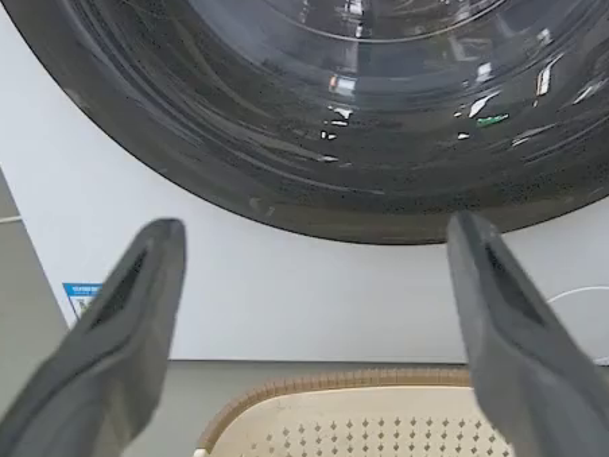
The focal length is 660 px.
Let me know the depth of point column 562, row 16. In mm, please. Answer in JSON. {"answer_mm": 424}
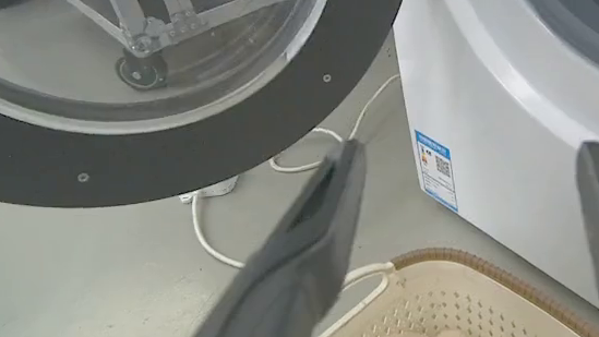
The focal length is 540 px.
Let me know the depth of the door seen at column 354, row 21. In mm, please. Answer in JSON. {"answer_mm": 484}
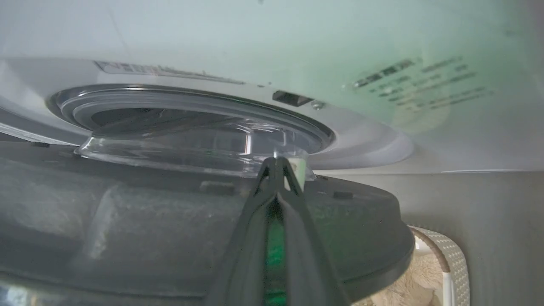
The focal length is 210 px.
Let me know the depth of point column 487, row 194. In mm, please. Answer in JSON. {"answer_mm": 376}
